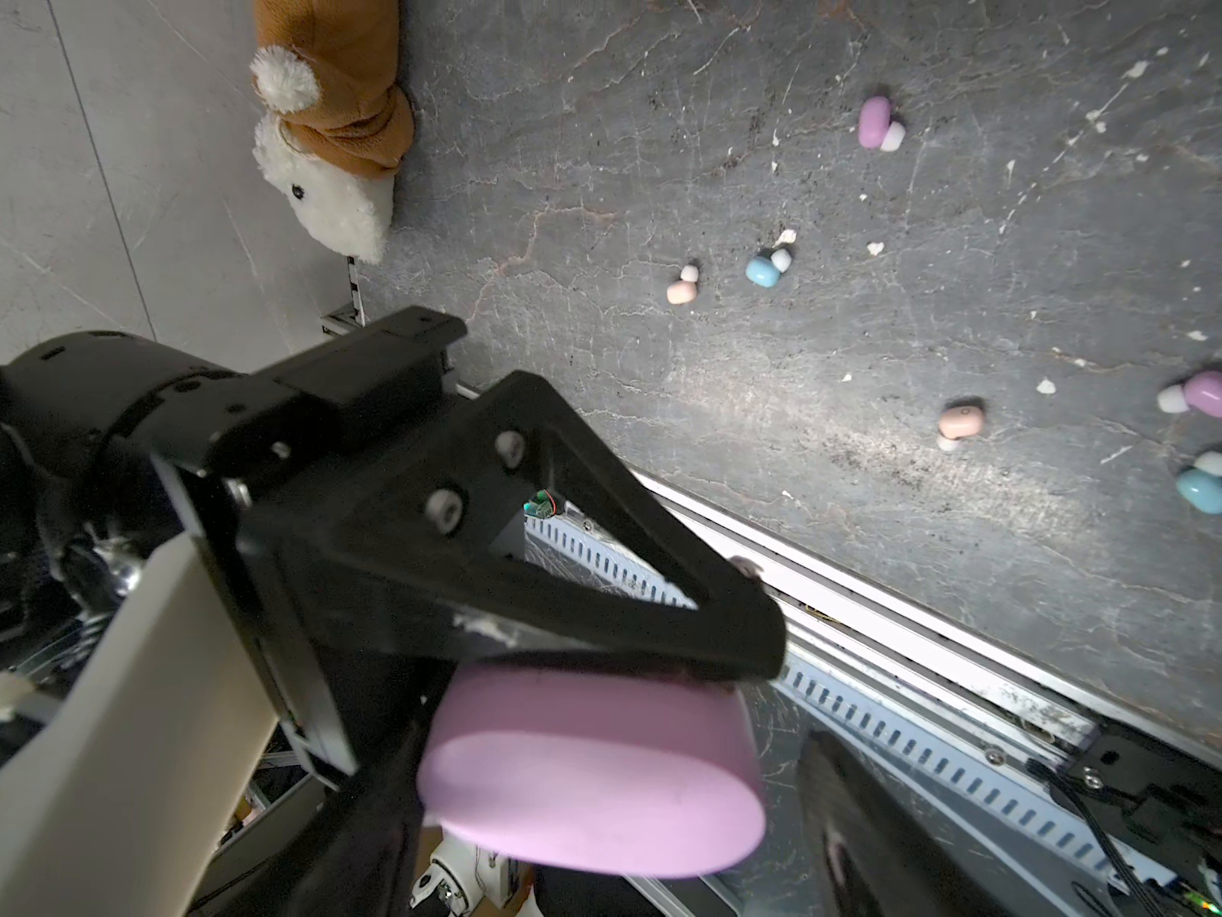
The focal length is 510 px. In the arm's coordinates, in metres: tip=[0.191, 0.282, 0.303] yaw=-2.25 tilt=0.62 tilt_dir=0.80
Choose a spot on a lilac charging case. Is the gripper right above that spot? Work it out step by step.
Lilac charging case: pixel (578, 772)
Going straight down, the gripper lands at: (609, 754)
Gap right in the picture ≈ 0.003 m
Gap up in the picture ≈ 0.012 m (measured in the arm's xy plane; from this camera angle, the point appears below the landing spot)
Picture right, in the arm's axes = (cos(yaw), sin(yaw)) = (cos(-2.25), sin(-2.25)) = (-0.628, -0.778)
Picture up, in the arm's axes = (-sin(yaw), cos(yaw)) = (0.778, -0.628)
Move = gap right * picture right + gap up * picture up = 0.003 * (-0.628, -0.778) + 0.012 * (0.778, -0.628) = (0.007, -0.010) m
New position = tip + move = (0.191, 0.282) + (0.007, -0.010) = (0.198, 0.272) m
Length of the move = sqrt(0.007^2 + (-0.010)^2) = 0.012 m
Lined up (within 0.02 m)? 0.012 < 0.02, so yes
